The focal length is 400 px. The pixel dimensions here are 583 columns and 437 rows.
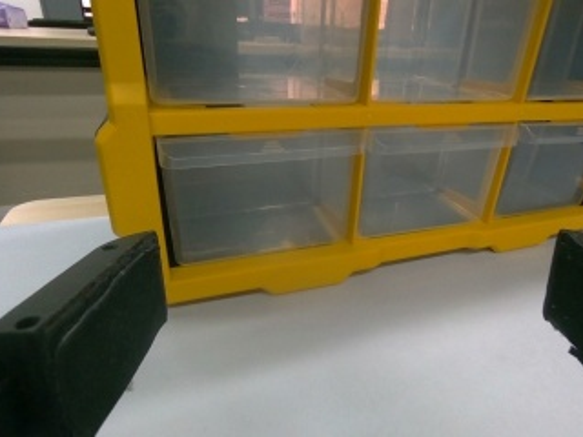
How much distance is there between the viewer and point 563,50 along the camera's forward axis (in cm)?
26.0

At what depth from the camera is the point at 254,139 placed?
0.713ft

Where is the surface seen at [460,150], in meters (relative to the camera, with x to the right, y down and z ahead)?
(0.120, -0.049, 0.274)

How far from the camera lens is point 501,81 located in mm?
259

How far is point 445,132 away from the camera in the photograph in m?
0.25

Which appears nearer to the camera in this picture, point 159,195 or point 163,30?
point 163,30

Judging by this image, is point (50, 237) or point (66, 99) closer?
point (50, 237)

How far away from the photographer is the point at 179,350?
0.21 m

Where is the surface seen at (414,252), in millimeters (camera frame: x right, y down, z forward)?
(92, 25, 289)

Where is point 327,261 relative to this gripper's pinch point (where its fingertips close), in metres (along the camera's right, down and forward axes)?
(0.007, 0.021, 0.147)

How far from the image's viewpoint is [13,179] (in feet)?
4.14

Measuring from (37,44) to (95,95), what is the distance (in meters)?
0.18

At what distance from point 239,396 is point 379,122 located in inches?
6.68

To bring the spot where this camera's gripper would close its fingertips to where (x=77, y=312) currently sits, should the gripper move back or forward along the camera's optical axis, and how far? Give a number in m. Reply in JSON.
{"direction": "back", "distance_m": 0.049}

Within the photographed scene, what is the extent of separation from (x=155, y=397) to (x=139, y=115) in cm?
13.3

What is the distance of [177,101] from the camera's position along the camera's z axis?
20.3 cm

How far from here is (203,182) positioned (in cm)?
22.6

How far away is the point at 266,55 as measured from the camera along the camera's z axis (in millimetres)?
209

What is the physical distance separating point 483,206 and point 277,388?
0.21 m

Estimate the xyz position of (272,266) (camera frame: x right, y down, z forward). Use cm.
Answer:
(-1.2, 3.0, 24.9)

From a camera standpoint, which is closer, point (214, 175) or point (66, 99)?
point (214, 175)

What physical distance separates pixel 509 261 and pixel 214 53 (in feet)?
0.86

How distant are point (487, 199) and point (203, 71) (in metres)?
0.23

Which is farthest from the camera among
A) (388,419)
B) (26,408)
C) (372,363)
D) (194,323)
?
(194,323)

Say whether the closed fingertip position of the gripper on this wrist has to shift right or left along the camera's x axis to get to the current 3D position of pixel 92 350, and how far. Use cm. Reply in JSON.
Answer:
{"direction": "left", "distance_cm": 4.9}

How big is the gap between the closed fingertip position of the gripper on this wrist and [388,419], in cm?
11.4

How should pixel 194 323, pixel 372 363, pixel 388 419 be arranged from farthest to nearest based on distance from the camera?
pixel 194 323
pixel 372 363
pixel 388 419
